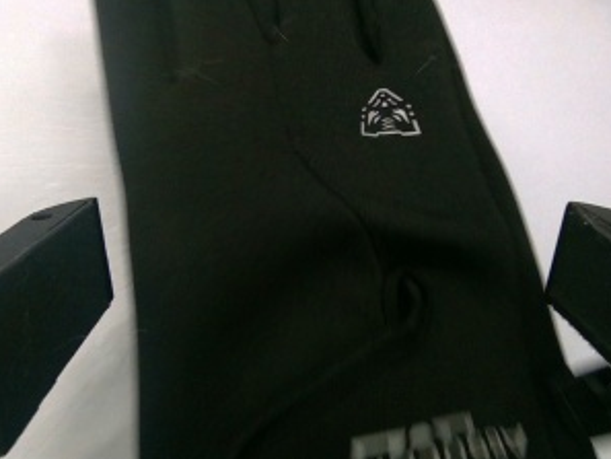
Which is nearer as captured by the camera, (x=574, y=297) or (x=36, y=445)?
(x=574, y=297)

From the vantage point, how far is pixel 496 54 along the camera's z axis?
0.517ft

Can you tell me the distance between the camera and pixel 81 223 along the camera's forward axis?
0.07 meters

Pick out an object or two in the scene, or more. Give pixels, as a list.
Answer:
- black glove (297, 248)

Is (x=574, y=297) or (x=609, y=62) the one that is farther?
(x=609, y=62)

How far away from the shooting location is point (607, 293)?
2.75 inches

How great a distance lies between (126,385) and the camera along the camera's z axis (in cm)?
11.8

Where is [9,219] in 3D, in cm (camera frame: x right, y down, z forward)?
(-8.5, -0.3, 12.6)

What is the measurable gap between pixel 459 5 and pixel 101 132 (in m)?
0.13

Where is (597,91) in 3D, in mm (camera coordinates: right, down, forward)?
(103, -49, 158)

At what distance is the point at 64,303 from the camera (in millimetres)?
70

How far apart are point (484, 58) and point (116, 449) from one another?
0.546ft

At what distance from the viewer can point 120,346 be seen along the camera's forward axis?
0.12 m

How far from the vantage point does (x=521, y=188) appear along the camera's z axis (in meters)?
0.14

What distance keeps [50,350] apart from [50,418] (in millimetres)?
62

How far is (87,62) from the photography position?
142 mm

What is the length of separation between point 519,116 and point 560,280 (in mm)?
90

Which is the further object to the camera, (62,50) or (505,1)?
(505,1)
